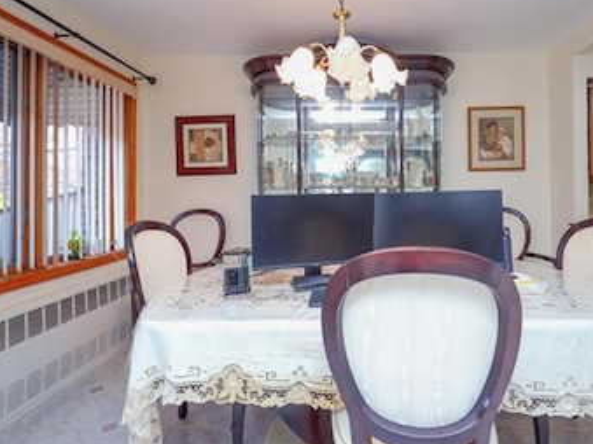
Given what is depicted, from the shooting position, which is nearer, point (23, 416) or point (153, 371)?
point (153, 371)

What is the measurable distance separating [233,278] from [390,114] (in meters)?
2.04

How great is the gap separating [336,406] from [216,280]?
85cm

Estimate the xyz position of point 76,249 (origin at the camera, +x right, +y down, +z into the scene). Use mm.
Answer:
(-1371, 151, 2776)

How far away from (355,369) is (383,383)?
0.08 metres

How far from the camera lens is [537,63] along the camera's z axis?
3012 mm

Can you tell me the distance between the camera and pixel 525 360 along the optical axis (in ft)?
3.81

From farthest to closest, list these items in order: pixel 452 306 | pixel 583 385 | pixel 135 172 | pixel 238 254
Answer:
pixel 135 172 > pixel 238 254 > pixel 583 385 > pixel 452 306

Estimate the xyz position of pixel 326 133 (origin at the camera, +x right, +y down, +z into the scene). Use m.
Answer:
(0.27, -0.72, 3.12)

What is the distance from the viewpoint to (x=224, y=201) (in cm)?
347

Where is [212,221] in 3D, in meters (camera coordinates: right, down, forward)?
(-0.67, -0.03, 3.51)

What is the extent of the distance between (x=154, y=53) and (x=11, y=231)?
180 cm

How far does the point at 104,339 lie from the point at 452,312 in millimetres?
2577

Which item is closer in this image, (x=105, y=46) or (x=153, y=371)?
(x=153, y=371)

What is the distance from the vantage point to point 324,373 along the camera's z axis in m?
1.27

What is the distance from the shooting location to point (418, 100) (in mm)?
3020

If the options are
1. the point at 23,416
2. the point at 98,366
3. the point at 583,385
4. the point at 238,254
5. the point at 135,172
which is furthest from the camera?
the point at 135,172

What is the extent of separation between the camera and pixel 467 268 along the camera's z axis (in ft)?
2.62

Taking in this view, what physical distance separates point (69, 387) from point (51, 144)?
141cm

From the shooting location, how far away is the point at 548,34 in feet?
8.70

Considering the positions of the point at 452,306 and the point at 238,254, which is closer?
the point at 452,306

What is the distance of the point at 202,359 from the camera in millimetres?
1332

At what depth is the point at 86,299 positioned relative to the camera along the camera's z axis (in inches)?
107
